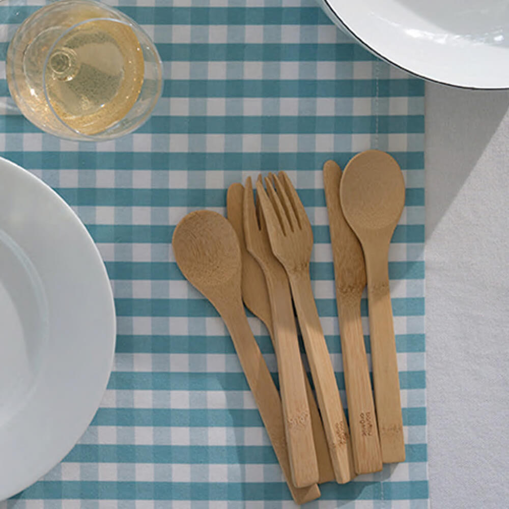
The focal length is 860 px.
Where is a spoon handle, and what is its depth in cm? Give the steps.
Location: (384, 358)
Opposite edges: (375, 252), (393, 461)
Size in pixels = √((393 − 375)² + (461 − 252)²) = 210 px
Actual size ≈ 13.0 cm
Distance = focal length × actual size ÷ size in pixels = 860 × 13.0 ÷ 210 = 53.2 cm
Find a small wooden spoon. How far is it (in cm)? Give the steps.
Location: (375, 236)
Opposite edges: (370, 150), (393, 460)
Size in pixels = √((393 − 370)² + (460 − 150)²) = 311 px
Actual size ≈ 19.2 cm
Distance = focal length × actual size ÷ size in pixels = 860 × 19.2 ÷ 311 = 53.1 cm
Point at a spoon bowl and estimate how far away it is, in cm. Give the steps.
Location: (208, 254)
Opposite edges: (193, 212), (220, 312)
Size in pixels = √((220 − 193)² + (312 − 212)²) = 104 px
Actual size ≈ 6.4 cm
Distance = focal length × actual size ÷ size in pixels = 860 × 6.4 ÷ 104 = 52.9 cm
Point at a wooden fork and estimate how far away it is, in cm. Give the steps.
Location: (315, 344)
Opposite edges: (274, 176), (348, 479)
Size in pixels = √((348 − 274)² + (479 − 176)²) = 312 px
Actual size ≈ 19.2 cm
Distance = focal length × actual size ÷ size in pixels = 860 × 19.2 ÷ 312 = 52.9 cm
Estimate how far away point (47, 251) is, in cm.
50.3
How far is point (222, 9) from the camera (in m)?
0.526
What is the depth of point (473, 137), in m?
0.539
